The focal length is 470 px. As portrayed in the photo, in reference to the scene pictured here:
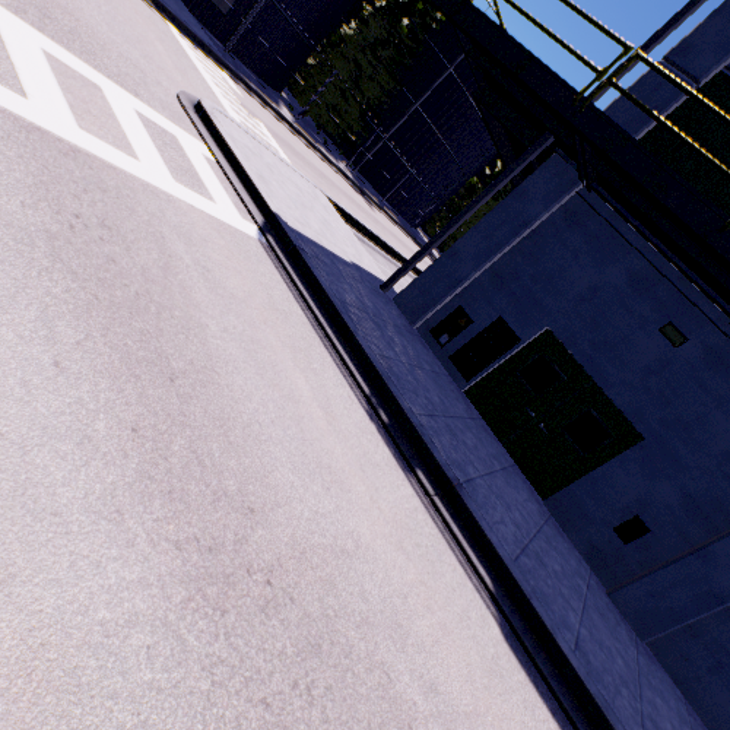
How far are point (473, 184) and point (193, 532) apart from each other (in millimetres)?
51915

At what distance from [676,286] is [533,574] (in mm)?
6480

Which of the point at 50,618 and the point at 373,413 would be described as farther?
the point at 373,413

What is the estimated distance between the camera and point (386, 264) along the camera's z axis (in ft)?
60.8

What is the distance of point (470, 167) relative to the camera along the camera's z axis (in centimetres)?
4009

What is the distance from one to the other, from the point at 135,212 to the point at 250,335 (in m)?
1.89

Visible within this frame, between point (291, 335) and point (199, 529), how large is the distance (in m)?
3.65

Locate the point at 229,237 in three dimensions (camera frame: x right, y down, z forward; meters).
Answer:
(-2.05, -1.93, 7.06)

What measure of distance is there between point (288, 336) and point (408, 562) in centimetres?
322

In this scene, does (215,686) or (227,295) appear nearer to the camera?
(215,686)

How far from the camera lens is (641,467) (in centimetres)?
939

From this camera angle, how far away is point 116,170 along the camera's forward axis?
5632 mm

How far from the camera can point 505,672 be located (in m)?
4.93

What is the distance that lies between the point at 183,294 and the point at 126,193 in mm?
1603

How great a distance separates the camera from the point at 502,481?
883 cm

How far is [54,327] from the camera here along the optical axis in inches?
129

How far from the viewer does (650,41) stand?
31.9ft

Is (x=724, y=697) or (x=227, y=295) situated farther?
(x=724, y=697)

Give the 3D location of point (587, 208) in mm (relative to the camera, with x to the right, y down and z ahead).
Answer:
(4845, -3416, 10448)

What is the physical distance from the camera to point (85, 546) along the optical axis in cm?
245

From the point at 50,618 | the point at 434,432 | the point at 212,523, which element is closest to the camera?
the point at 50,618

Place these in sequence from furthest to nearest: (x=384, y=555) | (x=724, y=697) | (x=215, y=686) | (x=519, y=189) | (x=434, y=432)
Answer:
1. (x=519, y=189)
2. (x=724, y=697)
3. (x=434, y=432)
4. (x=384, y=555)
5. (x=215, y=686)

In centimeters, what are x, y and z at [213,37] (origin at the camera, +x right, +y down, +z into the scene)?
(-689, -1487, 2140)
